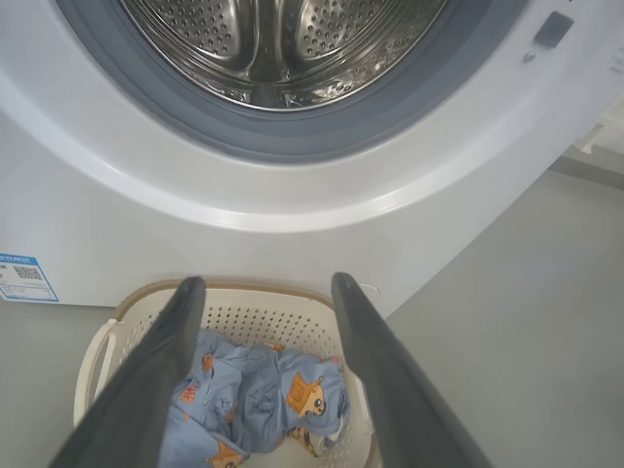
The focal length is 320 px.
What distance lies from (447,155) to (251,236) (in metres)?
0.21

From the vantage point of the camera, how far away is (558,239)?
1.02 meters

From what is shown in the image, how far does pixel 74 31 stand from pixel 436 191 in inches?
13.19

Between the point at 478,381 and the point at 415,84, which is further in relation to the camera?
the point at 478,381

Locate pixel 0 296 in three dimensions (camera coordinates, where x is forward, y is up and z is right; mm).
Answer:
(393, -88, -429)

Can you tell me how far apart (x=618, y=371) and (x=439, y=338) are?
1.502 feet

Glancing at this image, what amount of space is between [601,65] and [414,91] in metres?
0.14

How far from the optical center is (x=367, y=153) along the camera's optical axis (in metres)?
0.32

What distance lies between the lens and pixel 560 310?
807mm

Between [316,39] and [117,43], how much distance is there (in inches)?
16.02

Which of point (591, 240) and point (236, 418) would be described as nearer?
point (236, 418)

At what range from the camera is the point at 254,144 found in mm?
284

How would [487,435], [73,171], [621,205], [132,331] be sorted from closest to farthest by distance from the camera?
[73,171], [132,331], [487,435], [621,205]

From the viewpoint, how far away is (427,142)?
0.32 meters

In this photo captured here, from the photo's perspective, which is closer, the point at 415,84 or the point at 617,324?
the point at 415,84

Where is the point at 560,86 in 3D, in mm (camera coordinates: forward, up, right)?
(276, 122, 205)

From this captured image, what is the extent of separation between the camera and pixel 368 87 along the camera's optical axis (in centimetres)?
30.3

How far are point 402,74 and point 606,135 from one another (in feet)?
5.37

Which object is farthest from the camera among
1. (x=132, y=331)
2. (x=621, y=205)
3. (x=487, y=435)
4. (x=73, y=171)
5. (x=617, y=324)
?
(x=621, y=205)

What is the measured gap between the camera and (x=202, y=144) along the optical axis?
0.27 meters

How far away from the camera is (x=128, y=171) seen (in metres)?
0.27

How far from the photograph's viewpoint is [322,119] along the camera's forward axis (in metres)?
0.30

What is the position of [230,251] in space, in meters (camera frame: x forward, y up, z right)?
(0.368, -0.021, -0.094)
